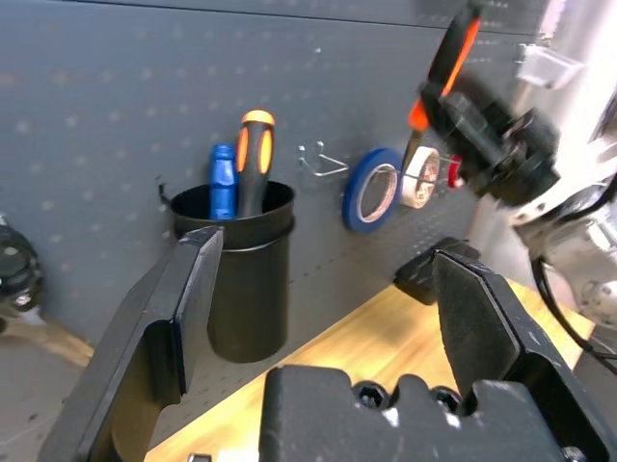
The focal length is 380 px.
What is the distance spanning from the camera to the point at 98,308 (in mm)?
282

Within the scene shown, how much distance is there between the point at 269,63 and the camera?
0.311 metres

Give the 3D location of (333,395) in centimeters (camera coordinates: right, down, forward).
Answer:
(0.4, 2.6, 6.0)

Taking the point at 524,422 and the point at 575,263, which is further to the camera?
the point at 575,263

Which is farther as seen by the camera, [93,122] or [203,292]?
[93,122]

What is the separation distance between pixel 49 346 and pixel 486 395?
0.255 metres

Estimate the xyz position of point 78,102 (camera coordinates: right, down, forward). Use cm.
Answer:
(-13.7, -7.9, 22.7)

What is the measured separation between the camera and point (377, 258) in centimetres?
56.1

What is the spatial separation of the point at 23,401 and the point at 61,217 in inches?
5.47

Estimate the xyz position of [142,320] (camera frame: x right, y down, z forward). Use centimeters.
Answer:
(-3.3, 1.8, 7.7)

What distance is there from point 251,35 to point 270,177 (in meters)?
0.119

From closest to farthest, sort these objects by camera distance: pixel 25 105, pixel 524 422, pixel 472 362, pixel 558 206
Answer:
pixel 524 422 → pixel 472 362 → pixel 25 105 → pixel 558 206

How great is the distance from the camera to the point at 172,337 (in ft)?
0.263

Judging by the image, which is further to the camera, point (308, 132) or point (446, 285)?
point (308, 132)

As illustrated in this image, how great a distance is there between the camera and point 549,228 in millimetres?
327

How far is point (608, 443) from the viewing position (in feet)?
0.211

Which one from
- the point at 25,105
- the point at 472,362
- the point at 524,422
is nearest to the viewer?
the point at 524,422

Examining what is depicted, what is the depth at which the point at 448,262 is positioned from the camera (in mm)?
117

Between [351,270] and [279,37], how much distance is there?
1.029ft

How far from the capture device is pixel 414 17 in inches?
16.43

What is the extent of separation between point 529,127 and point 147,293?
1.085ft

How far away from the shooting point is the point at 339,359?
1.732ft

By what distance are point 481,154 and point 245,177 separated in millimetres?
193
